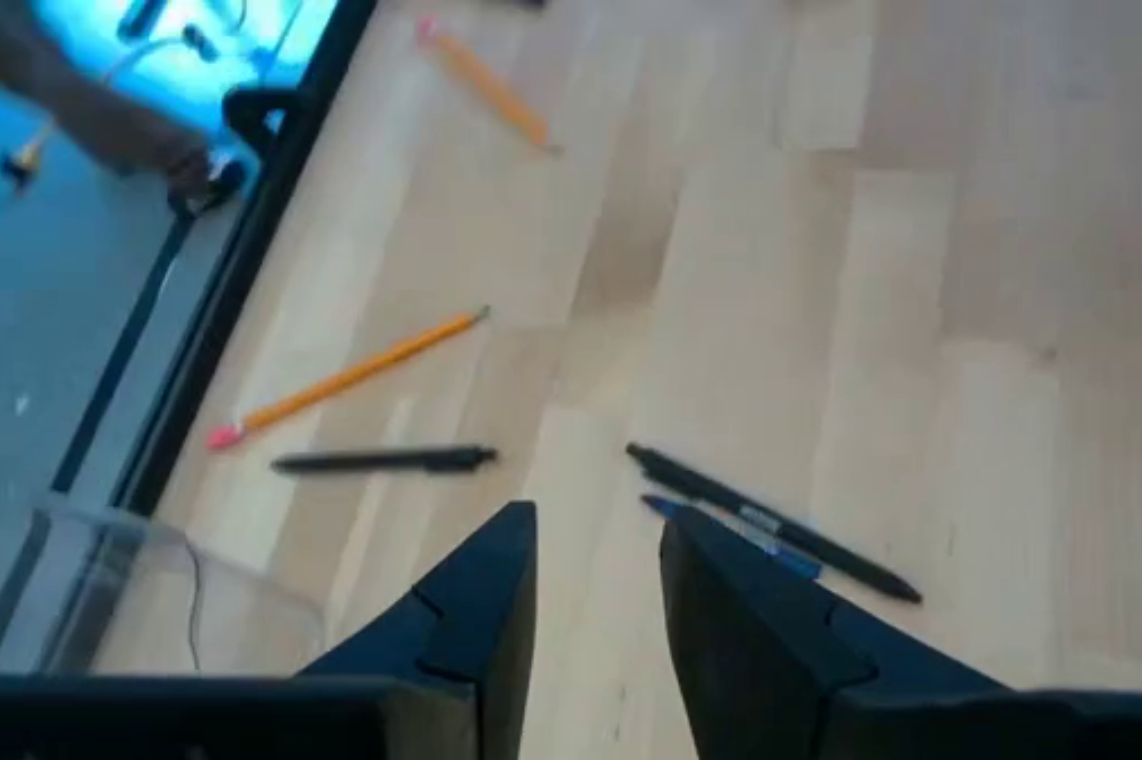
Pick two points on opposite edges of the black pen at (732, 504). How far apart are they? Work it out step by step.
Real size ≈ 14.4 cm
Edge pixels: (627, 452), (922, 599)
Size in the image = √((922 - 627)² + (599 - 452)²) = 330 px
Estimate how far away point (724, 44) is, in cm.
46.1
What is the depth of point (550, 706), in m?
0.334
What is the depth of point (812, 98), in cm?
42.2
